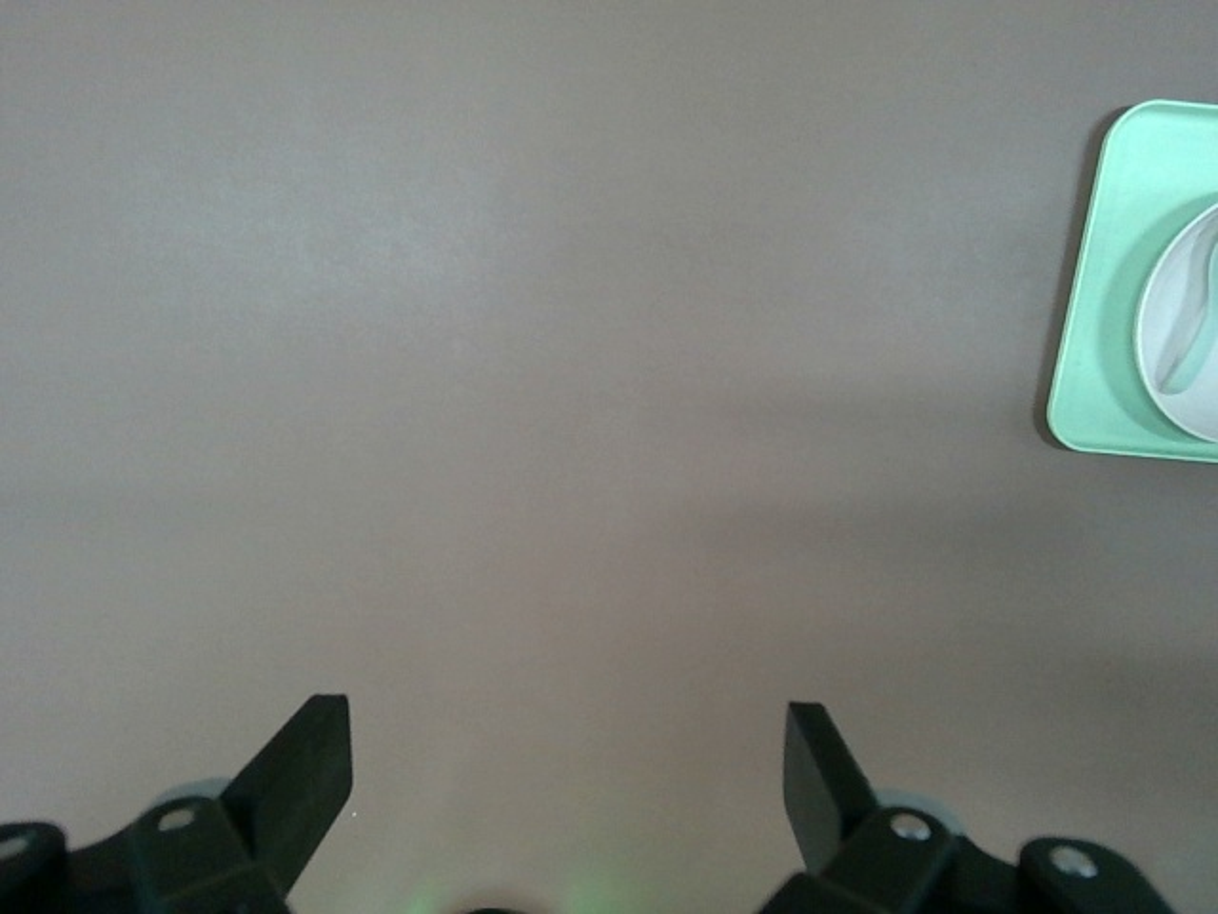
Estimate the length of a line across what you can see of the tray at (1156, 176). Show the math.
Physical size ~ 26.6 cm
Opposite edges: (1132, 109), (1132, 454)
Size in the image = 454 - 109 = 345 px
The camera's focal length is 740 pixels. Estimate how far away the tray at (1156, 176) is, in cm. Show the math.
Distance = focal length * physical size / size in the image = 740 * 26.6 / 345 = 57.1 cm
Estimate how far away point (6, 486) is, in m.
0.599
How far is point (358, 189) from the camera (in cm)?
55.9
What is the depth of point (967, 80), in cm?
55.0
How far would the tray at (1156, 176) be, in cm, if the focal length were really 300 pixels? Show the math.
Distance = focal length * physical size / size in the image = 300 * 26.6 / 345 = 23.1 cm
